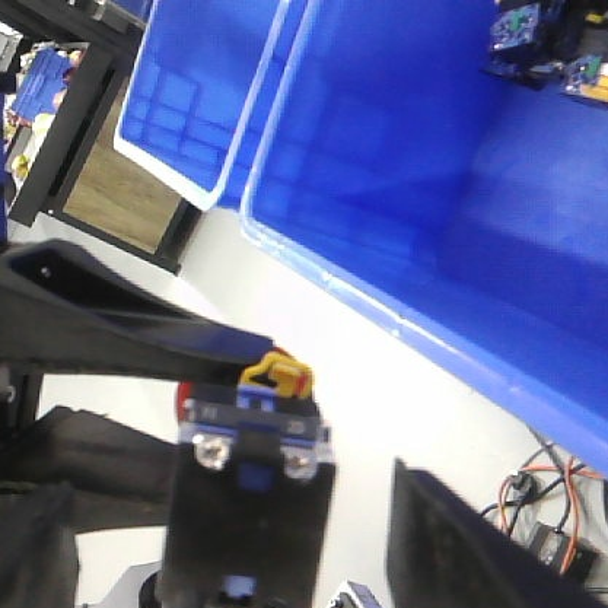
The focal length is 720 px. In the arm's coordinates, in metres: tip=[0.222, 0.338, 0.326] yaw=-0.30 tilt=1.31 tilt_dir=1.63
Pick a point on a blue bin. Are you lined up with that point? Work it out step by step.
Blue bin: pixel (499, 219)
Where the gripper would land if lowered vertically: (325, 561)
Error right in the picture ~ -0.050 m, after correcting for the viewing angle (in raw pixels, the point is right of the landing spot)
Error up in the picture ~ 0.340 m
Picture right, in the arm's axes = (cos(yaw), sin(yaw)) = (cos(-0.30), sin(-0.30)) = (0.955, -0.296)
Picture up, in the arm's axes = (-sin(yaw), cos(yaw)) = (0.296, 0.955)
Move = error right * picture right + error up * picture up = -0.050 * (0.955, -0.296) + 0.340 * (0.296, 0.955) = (0.053, 0.339) m
Goal = tip + move = (0.222, 0.338) + (0.053, 0.339) = (0.275, 0.677) m
Distance to move = sqrt(0.053**2 + 0.339**2) = 0.343 m
Lined up (within 0.02 m)? 0.343 >= 0.02, so no
